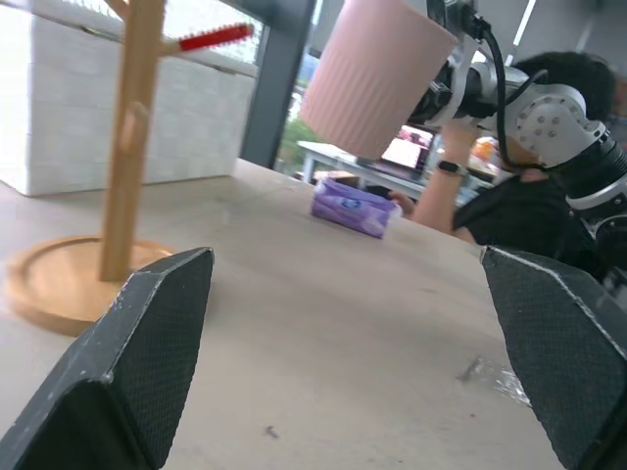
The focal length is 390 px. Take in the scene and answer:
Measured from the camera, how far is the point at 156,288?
69mm

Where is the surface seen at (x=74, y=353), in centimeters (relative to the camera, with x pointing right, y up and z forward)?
(-3.7, -1.8, 5.9)

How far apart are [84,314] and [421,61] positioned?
29.0cm

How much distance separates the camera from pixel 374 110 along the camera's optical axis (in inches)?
11.86

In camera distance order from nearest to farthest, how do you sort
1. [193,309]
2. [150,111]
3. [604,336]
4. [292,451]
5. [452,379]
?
1. [604,336]
2. [193,309]
3. [292,451]
4. [150,111]
5. [452,379]

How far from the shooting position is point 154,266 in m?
0.079

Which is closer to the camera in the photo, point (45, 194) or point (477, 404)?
point (477, 404)

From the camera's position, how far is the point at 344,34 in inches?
11.48

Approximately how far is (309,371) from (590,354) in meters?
0.224

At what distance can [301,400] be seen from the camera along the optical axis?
0.240 meters

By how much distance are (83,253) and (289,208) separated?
350 millimetres

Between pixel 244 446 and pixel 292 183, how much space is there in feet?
1.962

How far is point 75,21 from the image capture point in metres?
0.345

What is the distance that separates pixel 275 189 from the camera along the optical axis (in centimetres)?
69.2

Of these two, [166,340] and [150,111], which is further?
[150,111]

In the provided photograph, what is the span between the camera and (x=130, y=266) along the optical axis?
0.298 m

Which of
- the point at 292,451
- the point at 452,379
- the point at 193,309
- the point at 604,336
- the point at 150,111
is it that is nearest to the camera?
the point at 604,336

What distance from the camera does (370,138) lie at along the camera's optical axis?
0.312 metres

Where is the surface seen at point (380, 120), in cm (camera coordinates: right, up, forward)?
(5.2, 9.1, 30.6)

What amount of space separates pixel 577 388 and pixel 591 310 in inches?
0.52

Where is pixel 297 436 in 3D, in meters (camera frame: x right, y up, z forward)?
(-0.010, -0.112, 0.215)

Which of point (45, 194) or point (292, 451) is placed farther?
point (45, 194)

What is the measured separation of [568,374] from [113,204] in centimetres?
27.5
